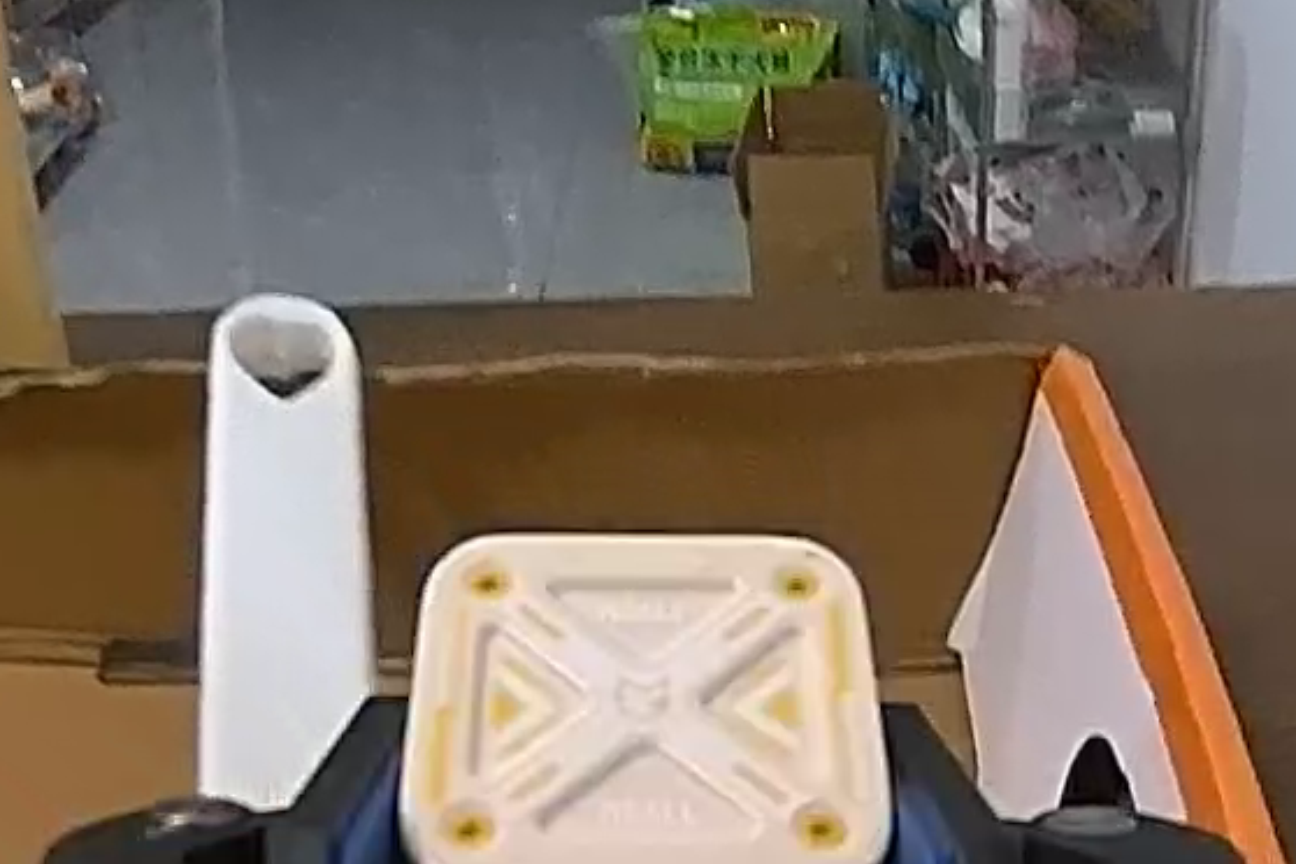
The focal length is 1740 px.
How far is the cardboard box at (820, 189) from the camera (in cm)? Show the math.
Real span ≈ 17.2 cm
Edges: (742, 189), (886, 189)
Span in pixels = 886 - 742 = 144 px
Distance = focal length * real span / span in pixels = 1740 * 17.2 / 144 = 207.8 cm
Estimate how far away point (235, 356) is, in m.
0.300
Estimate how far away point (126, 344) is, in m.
0.476
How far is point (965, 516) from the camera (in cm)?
31.9
